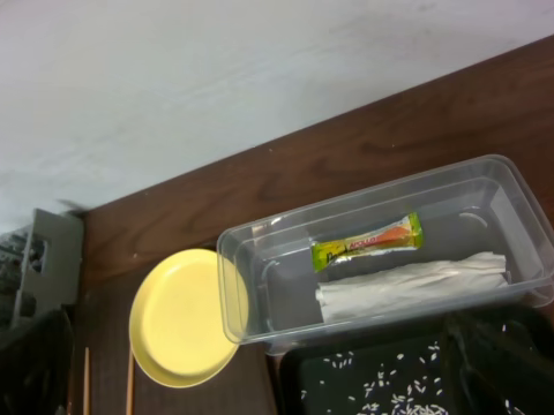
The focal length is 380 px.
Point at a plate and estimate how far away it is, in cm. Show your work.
Position in the image: (184, 351)
Endpoints: (164, 260), (193, 385)
Span in pixels = √((193 - 164)² + (385 - 260)²) = 128 px
True span ≈ 18.3 cm
Distance = focal length × true span / span in pixels = 380 × 18.3 / 128 = 54.3 cm
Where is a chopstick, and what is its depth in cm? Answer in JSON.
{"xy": [130, 369], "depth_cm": 53.3}
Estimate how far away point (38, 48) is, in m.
0.429
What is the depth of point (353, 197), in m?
0.441
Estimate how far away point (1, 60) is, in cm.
43.7
